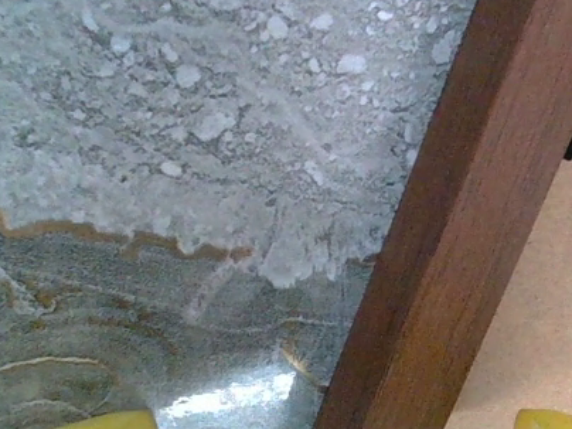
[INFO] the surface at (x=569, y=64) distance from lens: 0.073 metres
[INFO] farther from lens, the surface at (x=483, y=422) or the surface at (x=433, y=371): The surface at (x=483, y=422)
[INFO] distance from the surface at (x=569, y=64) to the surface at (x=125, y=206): 0.065 metres
